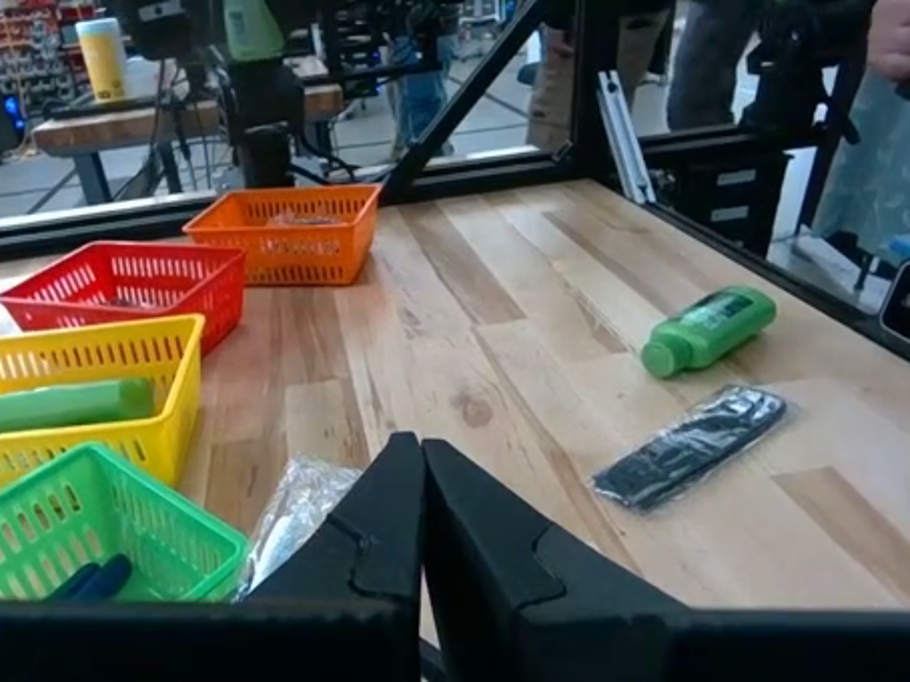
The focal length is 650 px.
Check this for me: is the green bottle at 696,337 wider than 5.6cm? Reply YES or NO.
NO
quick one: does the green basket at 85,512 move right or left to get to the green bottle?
right
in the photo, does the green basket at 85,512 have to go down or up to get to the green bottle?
up
